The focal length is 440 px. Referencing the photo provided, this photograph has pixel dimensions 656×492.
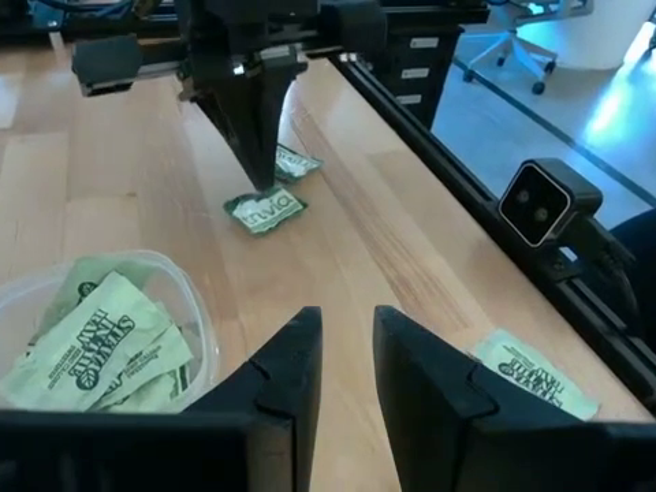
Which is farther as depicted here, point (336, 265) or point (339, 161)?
point (339, 161)

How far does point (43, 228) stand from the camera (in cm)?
27.4

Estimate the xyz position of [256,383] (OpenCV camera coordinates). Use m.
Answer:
(-0.011, 0.021, 0.066)

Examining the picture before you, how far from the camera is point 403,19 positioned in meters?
0.631

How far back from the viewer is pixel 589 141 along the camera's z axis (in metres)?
2.400

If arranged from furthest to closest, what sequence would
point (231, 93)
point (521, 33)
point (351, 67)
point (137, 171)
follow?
point (521, 33), point (351, 67), point (137, 171), point (231, 93)

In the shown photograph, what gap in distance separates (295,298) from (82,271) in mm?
118

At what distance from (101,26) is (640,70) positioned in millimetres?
3790

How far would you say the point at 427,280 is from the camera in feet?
0.928

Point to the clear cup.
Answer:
(86, 340)

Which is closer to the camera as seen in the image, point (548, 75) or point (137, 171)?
point (137, 171)

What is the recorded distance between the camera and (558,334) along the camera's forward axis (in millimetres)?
265

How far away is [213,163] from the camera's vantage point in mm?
348

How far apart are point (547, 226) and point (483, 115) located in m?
2.400

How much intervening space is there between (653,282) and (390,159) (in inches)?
20.11

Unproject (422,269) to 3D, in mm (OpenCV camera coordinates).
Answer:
(60, 15, 290)

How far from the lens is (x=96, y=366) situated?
6.31 inches

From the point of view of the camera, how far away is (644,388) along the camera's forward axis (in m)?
0.243
